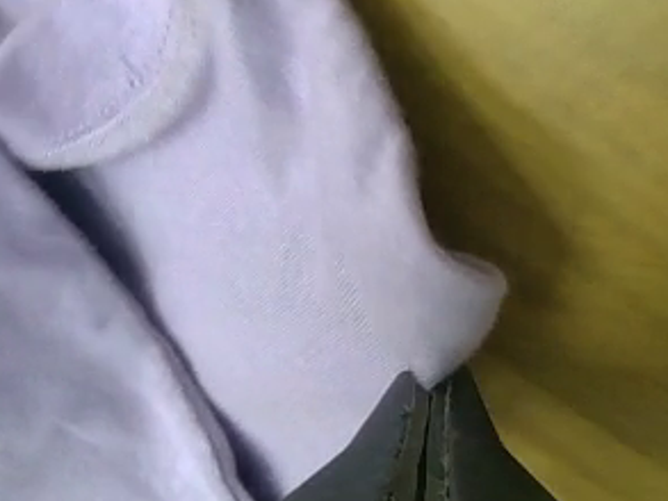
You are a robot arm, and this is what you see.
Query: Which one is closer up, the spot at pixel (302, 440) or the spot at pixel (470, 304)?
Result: the spot at pixel (470, 304)
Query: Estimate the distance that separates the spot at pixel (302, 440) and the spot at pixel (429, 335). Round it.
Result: around 0.05 m
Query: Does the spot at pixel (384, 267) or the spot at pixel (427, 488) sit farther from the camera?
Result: the spot at pixel (384, 267)
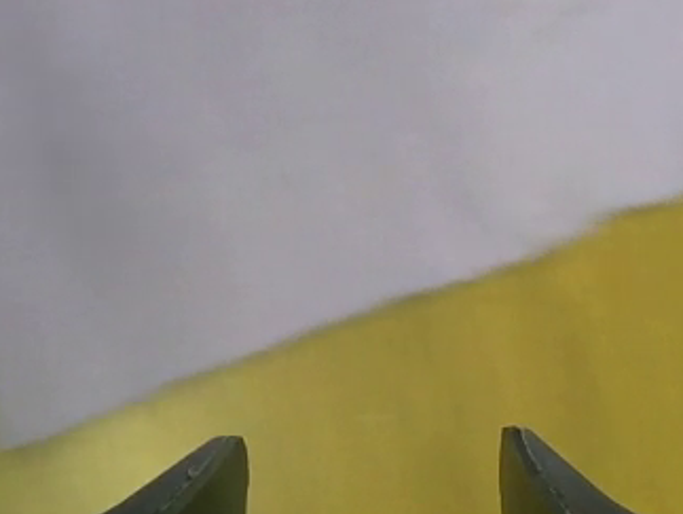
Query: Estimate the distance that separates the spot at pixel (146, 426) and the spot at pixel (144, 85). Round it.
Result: around 0.10 m
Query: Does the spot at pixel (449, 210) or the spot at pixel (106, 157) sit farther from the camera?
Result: the spot at pixel (449, 210)
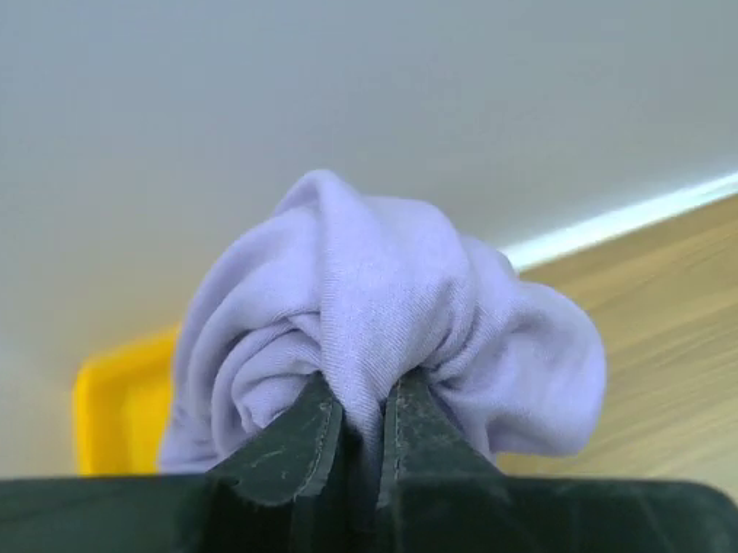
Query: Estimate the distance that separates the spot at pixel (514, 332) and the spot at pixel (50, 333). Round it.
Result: around 0.46 m
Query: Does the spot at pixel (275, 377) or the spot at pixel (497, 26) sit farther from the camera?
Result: the spot at pixel (497, 26)
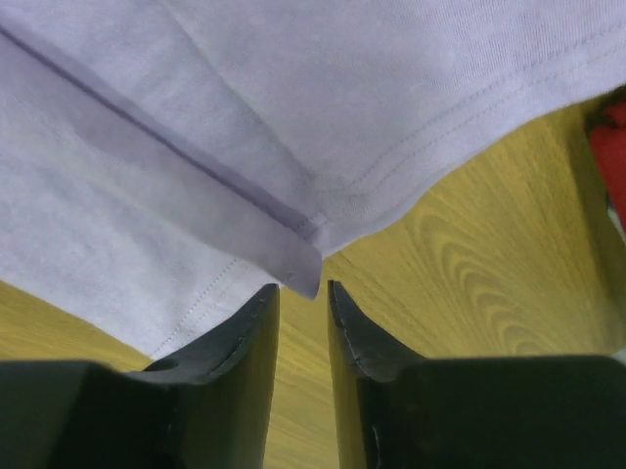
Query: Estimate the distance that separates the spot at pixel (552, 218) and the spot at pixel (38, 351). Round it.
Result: around 0.26 m
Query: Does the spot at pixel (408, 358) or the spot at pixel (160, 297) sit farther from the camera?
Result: the spot at pixel (160, 297)
